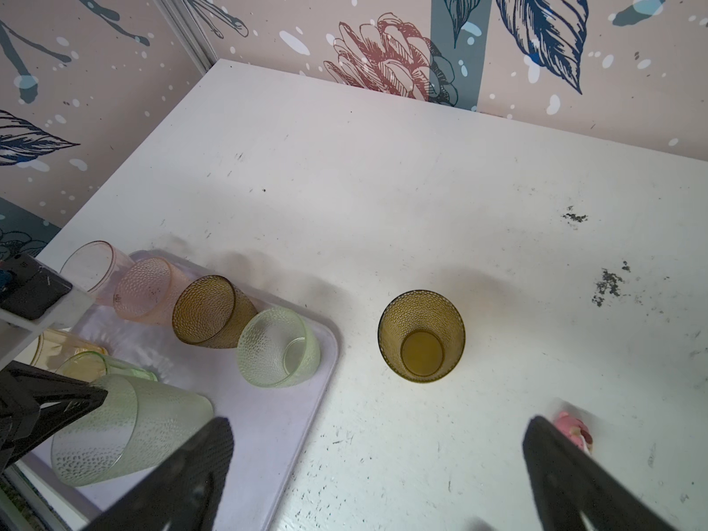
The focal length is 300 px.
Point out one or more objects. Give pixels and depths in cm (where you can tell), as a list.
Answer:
- brown glass [422,338]
- tray [271,414]: 35.7 cm
- worktop [415,184]: 44.3 cm

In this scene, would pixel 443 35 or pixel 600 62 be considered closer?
pixel 600 62

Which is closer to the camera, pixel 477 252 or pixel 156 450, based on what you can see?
pixel 156 450

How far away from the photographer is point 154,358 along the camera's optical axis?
42.3 centimetres

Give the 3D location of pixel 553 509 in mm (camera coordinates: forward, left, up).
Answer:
(77, -54, -62)

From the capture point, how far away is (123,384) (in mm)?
285

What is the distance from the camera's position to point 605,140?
0.401 meters

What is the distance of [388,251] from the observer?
40.9cm

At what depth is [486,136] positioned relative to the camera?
449 millimetres

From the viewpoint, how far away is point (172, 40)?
0.674m

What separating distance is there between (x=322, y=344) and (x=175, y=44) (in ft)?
2.358

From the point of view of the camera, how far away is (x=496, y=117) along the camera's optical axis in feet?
1.513

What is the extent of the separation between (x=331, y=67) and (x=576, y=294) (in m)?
0.558

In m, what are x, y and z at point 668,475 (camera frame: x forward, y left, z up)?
(0.251, -0.289, -0.180)

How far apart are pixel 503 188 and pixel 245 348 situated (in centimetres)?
38.3

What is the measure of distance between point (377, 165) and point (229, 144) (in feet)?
0.955

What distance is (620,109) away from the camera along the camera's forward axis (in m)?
0.379

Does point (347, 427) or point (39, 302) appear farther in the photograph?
point (347, 427)
